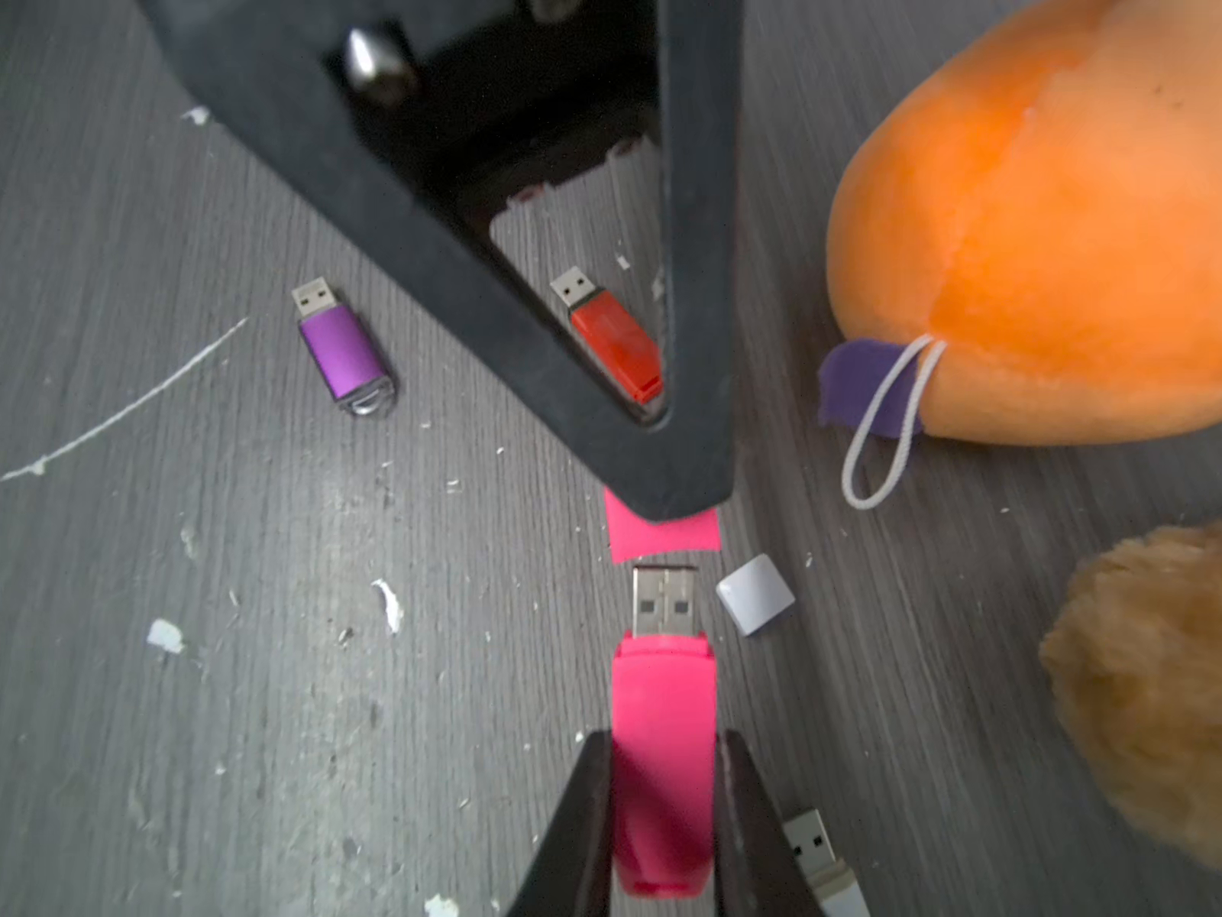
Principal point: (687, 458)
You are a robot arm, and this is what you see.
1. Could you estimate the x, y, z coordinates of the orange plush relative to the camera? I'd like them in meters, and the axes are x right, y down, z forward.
(0.086, -0.042, 0.100)
